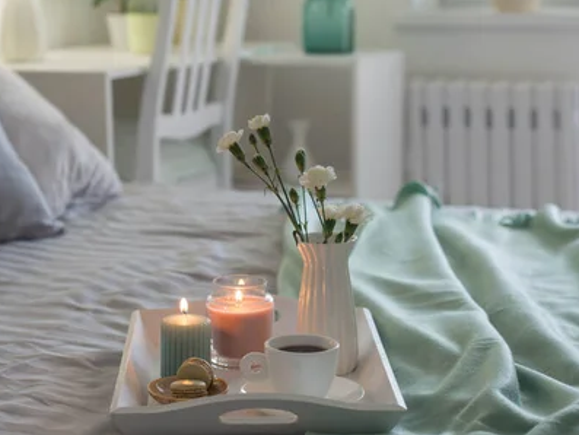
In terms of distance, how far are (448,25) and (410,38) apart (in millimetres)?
122

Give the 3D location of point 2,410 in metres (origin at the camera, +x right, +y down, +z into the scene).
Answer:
(-0.29, 0.19, 1.25)

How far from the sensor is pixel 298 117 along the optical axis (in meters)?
3.67

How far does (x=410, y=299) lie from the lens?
1.60 m

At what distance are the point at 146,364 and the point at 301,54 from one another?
198 centimetres

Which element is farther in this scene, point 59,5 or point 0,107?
point 59,5

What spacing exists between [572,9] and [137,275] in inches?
80.9

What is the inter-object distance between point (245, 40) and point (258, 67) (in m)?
0.13

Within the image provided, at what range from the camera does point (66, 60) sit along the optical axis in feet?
10.0

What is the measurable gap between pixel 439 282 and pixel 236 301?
36cm

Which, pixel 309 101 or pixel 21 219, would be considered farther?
pixel 309 101

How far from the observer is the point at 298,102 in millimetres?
3674

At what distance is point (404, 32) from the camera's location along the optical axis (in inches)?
139

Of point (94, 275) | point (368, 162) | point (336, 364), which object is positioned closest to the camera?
point (336, 364)

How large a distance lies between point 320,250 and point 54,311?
0.43 meters

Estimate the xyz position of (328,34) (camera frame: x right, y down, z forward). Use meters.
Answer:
(0.10, -0.47, 3.22)

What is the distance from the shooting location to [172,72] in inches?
127

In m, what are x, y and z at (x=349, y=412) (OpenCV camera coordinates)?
(0.05, 0.18, 1.14)

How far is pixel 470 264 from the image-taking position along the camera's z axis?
5.74 feet

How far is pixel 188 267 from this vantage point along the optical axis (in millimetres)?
1786

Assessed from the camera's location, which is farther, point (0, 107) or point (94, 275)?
point (0, 107)

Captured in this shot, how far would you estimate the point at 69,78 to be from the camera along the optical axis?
2.82 meters

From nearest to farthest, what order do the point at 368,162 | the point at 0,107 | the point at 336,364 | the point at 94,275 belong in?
the point at 336,364
the point at 94,275
the point at 0,107
the point at 368,162
